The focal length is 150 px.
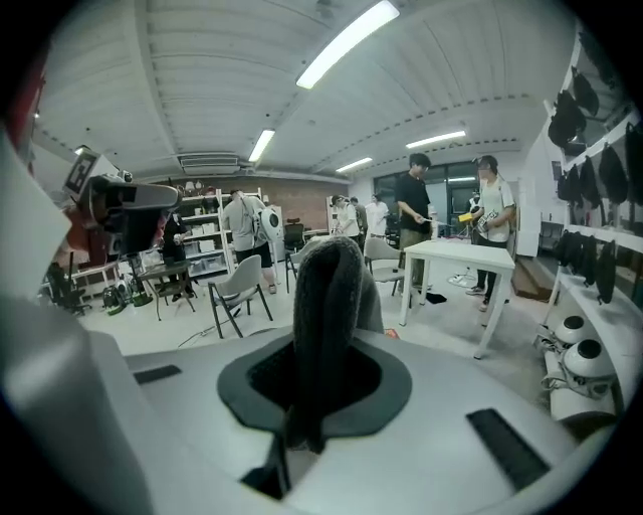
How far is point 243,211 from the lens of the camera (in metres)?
1.820

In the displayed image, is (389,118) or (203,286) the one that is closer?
(389,118)

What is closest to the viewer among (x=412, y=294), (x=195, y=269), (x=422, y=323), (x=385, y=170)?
(x=422, y=323)

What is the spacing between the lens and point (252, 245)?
1894 millimetres

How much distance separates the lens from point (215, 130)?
6.346 ft

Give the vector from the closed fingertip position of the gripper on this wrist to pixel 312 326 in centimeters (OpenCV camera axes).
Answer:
(0.3, -1.6, -3.6)

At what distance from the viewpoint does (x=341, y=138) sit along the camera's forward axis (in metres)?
2.930

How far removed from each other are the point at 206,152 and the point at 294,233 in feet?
9.633

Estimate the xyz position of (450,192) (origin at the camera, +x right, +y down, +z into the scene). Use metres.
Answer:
(3.693, -1.673, 3.342)

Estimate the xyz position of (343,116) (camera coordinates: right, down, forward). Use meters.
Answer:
(0.400, -2.383, 2.120)

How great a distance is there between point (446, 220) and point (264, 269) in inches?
193.23

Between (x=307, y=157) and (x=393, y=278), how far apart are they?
398.3 centimetres

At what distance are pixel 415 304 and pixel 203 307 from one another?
2867 millimetres

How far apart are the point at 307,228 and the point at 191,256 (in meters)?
3.528

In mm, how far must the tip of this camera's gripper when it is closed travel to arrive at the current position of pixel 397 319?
1665

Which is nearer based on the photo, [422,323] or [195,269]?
[422,323]

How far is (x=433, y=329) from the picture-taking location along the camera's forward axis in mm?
1153

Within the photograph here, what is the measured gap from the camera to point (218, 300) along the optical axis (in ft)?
3.735

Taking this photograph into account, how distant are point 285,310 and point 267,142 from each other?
2.739 metres

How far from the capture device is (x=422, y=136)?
2.512 m

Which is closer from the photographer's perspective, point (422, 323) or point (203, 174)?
point (422, 323)

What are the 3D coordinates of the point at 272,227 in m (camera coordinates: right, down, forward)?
(-0.615, -0.307, 1.889)

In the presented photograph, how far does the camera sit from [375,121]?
2.232 meters

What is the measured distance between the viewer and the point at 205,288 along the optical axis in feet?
7.993

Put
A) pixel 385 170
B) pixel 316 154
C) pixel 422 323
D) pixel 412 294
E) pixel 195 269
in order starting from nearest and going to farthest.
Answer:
pixel 422 323
pixel 412 294
pixel 195 269
pixel 316 154
pixel 385 170

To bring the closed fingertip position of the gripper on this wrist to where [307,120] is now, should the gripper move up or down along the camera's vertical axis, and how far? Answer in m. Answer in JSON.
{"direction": "up", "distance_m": 2.404}

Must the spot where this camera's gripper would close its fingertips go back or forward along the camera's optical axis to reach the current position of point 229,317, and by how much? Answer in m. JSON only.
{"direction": "forward", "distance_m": 0.997}
